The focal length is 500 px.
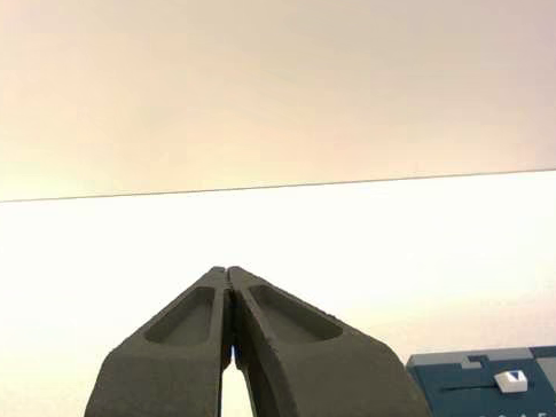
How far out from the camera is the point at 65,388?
43.2 centimetres

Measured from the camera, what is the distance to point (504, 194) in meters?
0.693

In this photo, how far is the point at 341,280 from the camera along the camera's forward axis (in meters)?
0.560

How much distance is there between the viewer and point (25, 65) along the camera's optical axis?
522 mm

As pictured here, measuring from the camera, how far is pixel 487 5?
584mm

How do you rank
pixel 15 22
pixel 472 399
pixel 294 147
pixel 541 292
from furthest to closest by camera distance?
pixel 294 147, pixel 541 292, pixel 15 22, pixel 472 399

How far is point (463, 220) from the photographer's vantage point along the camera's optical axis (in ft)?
2.123

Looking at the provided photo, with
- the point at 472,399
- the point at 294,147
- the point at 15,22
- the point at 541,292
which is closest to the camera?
the point at 472,399

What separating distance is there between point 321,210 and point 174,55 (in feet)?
0.860

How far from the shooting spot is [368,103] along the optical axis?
24.89 inches

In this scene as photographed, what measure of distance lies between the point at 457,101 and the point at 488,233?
0.165 m

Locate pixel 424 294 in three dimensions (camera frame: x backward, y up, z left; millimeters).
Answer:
(-553, -90, -150)

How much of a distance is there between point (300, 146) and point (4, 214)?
39.9cm

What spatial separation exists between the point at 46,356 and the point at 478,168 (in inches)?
23.44

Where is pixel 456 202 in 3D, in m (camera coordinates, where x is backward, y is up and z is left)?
(-0.672, 0.008, -0.221)

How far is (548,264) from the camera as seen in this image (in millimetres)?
602

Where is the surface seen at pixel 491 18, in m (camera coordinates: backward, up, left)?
(-0.595, 0.213, -0.234)

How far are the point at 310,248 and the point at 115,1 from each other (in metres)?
0.349

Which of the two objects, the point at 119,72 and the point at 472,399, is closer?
the point at 472,399

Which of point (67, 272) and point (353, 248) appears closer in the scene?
point (67, 272)

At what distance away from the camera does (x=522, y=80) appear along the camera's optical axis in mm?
654

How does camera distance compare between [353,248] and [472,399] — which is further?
[353,248]

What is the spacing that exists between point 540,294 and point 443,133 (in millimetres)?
227
